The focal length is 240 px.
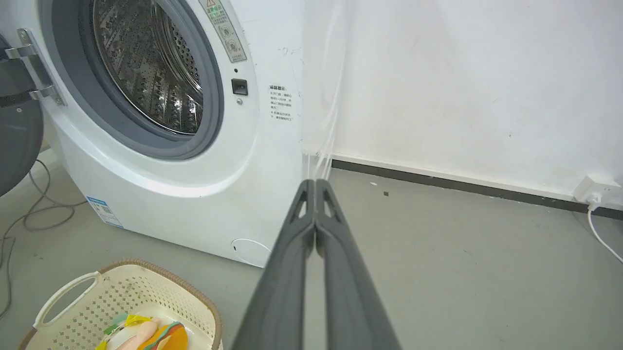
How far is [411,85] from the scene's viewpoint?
74.3 cm

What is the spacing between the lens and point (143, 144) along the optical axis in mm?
480

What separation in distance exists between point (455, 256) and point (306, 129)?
620 millimetres

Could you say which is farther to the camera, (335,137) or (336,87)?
(335,137)

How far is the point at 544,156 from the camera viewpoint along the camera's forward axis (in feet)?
2.505

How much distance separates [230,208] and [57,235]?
65.9 cm

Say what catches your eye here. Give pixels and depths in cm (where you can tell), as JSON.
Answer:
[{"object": "white wall", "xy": [462, 82], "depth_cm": 70.5}, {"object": "basket", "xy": [122, 291], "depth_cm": 49.8}, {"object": "plush toy", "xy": [156, 338], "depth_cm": 42.9}, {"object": "white cable", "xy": [591, 221]}]

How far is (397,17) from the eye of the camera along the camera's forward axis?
0.653 metres

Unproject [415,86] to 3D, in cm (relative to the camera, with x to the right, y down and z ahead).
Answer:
(33.1, -27.2, 74.2)

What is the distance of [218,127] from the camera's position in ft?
1.328

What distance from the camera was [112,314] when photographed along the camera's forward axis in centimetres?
48.4

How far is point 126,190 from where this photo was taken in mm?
555

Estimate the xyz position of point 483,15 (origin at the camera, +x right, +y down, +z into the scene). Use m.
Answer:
(0.454, -0.413, 0.602)

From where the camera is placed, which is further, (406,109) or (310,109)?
(406,109)

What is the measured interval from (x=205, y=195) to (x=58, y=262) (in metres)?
0.545

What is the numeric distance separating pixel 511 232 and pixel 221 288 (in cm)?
90.2

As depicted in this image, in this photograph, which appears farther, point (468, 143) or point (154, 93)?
point (468, 143)

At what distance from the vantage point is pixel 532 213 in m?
0.827
